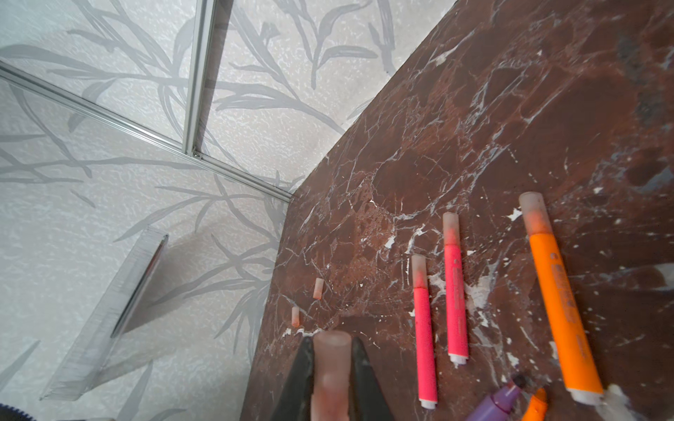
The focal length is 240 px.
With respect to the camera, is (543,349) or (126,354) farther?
(126,354)

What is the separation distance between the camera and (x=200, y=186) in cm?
83.9

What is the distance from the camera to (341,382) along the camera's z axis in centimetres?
9.0

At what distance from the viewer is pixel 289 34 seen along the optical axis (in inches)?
20.47

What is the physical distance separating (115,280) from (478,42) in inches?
32.40

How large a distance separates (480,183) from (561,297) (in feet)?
0.408

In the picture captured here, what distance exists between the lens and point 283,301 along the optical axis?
2.053ft

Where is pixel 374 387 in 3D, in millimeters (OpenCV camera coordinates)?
(13, 47, 67)

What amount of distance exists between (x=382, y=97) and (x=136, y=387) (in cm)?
87.6

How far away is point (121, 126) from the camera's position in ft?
2.502

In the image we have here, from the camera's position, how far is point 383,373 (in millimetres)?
274

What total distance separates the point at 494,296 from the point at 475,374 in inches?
2.45

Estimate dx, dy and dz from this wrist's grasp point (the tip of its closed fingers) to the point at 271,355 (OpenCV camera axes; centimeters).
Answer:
(-13.6, 27.4, 47.9)

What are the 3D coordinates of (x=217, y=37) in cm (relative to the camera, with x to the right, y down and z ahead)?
(-25.3, -37.6, 54.2)

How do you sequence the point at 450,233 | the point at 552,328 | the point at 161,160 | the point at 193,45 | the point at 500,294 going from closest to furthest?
the point at 552,328, the point at 500,294, the point at 450,233, the point at 193,45, the point at 161,160

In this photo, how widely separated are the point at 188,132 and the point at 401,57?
0.643 m

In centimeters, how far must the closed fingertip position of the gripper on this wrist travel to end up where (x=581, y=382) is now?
16.0

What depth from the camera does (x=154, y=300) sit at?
26.06 inches

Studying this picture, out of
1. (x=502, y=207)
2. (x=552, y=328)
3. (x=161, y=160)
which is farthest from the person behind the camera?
(x=161, y=160)

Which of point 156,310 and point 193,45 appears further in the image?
point 156,310

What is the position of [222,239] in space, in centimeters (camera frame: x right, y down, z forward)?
(-36.2, 8.7, 81.4)

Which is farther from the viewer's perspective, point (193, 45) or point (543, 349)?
point (193, 45)

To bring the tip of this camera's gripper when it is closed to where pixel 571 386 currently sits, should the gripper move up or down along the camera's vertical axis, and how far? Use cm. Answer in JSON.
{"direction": "down", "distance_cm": 4.6}

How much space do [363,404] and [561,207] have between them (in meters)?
0.217

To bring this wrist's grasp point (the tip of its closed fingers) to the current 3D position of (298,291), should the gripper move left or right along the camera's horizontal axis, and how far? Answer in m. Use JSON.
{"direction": "left", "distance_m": 0.070}

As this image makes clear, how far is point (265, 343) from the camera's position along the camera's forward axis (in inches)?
24.91

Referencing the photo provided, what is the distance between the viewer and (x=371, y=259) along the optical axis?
0.364m
